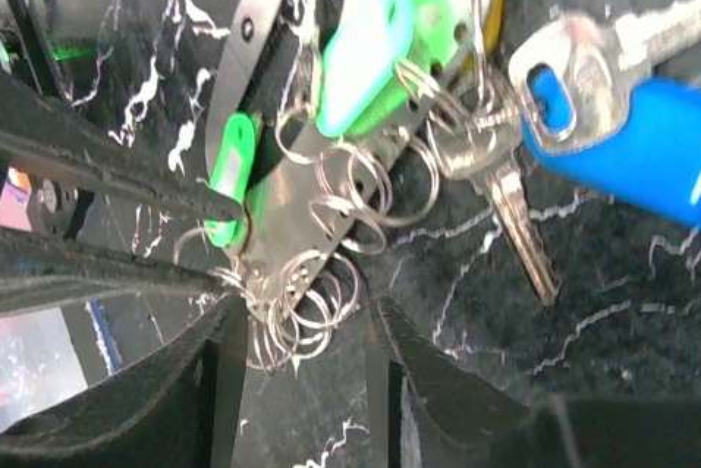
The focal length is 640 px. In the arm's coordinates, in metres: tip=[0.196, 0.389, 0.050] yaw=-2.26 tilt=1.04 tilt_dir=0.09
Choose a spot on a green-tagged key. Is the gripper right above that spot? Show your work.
Green-tagged key: pixel (401, 28)
Spot straight below the gripper: (403, 281)
Error right in the image ≈ 0.011 m
Error up in the image ≈ 0.064 m
Image right, in the arm's axes = (cos(yaw), sin(yaw)) = (cos(-2.26), sin(-2.26)) = (-0.636, -0.772)
Image up, in the arm's axes = (-sin(yaw), cos(yaw)) = (0.772, -0.636)
Move = error right × image right + error up × image up = 0.011 × (-0.636, -0.772) + 0.064 × (0.772, -0.636) = (0.042, -0.049) m
Target = tip + move = (0.196, 0.389) + (0.042, -0.049) = (0.238, 0.340) m
Distance to move = √(0.042² + (-0.049)²) = 0.065 m
Lined up (within 0.02 m)? 0.065 ≥ 0.02, so no
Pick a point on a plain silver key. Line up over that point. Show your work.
Plain silver key: pixel (604, 57)
Spot straight below the gripper: (403, 281)
Error right in the image ≈ 0.054 m
Error up in the image ≈ 0.056 m
Image right, in the arm's axes = (cos(yaw), sin(yaw)) = (cos(-2.26), sin(-2.26)) = (-0.636, -0.772)
Image up, in the arm's axes = (-sin(yaw), cos(yaw)) = (0.772, -0.636)
Move = error right × image right + error up × image up = 0.054 × (-0.636, -0.772) + 0.056 × (0.772, -0.636) = (0.009, -0.077) m
Target = tip + move = (0.196, 0.389) + (0.009, -0.077) = (0.205, 0.312) m
Distance to move = √(0.009² + (-0.077)²) = 0.078 m
Already lined up (within 0.02 m)? 0.078 ≥ 0.02, so no
